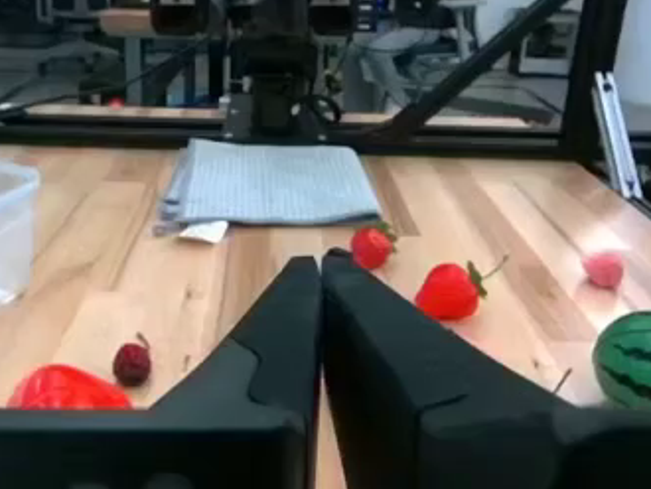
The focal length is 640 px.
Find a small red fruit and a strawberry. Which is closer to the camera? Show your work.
Small red fruit: at (135, 351), depth ≈ 37.7 cm
Strawberry: at (450, 294), depth ≈ 43.1 cm
Compare the depths: 37.7 < 43.1
Closer to the camera: small red fruit
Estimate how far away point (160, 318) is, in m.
0.445
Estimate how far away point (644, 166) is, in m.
0.800
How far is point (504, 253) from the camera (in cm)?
55.2
